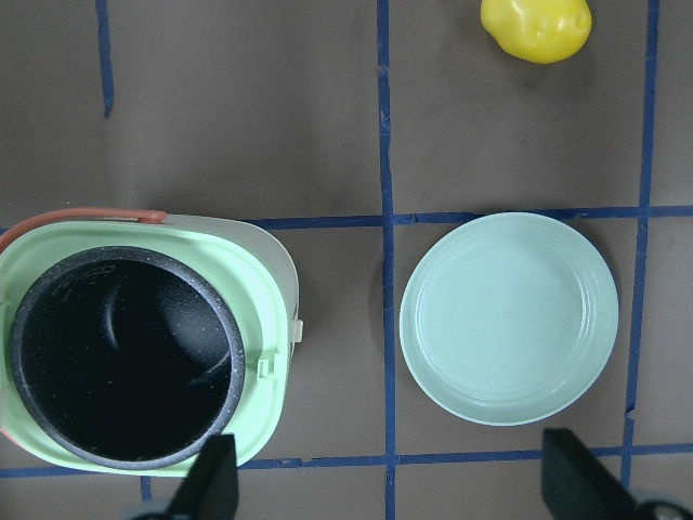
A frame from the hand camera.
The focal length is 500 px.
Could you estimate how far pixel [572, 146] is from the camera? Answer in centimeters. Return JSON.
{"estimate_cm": 45.3}
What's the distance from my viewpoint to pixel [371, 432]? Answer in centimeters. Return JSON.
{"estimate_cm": 49.3}
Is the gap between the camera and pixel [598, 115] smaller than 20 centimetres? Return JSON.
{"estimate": false}
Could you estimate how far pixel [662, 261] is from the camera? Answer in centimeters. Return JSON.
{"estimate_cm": 47.0}
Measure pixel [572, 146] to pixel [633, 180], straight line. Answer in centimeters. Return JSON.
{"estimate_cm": 6.6}
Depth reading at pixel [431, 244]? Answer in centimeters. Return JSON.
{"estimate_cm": 46.5}
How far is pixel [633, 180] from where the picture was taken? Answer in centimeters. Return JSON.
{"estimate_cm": 45.8}
